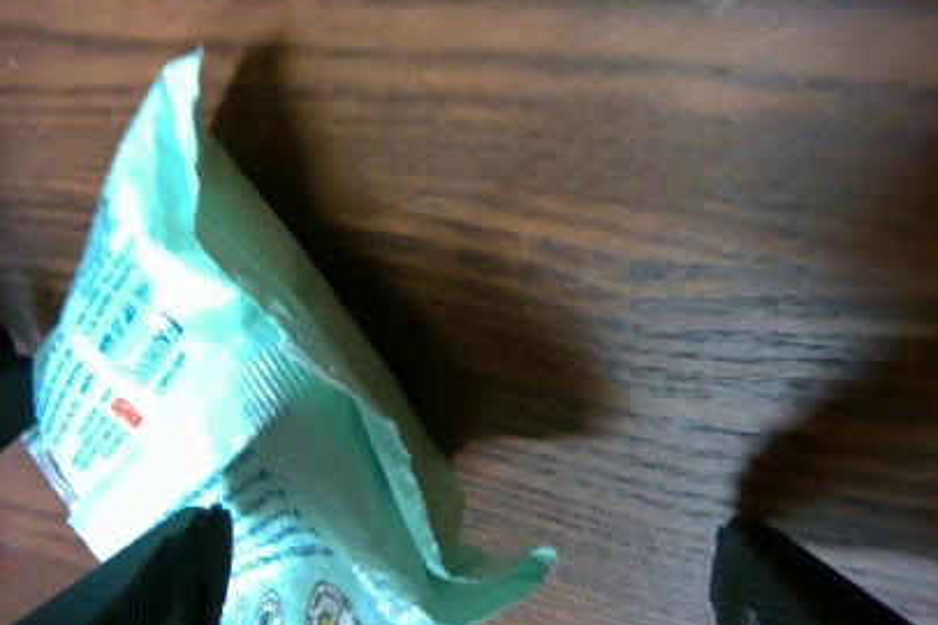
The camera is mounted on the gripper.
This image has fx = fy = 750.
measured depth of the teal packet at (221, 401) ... 10.1 cm.
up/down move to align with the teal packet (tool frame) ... 1.4 cm up.
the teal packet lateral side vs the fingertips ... Left.
